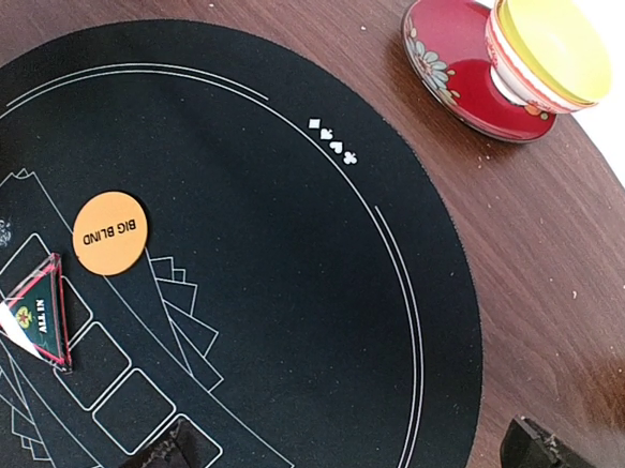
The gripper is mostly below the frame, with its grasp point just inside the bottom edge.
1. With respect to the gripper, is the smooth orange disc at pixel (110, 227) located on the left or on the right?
left
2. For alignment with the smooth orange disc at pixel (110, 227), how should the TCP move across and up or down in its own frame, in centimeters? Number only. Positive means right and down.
(-13.8, -3.0)
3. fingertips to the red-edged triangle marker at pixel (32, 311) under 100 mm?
no
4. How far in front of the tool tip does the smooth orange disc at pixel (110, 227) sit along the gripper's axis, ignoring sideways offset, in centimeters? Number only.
10.6
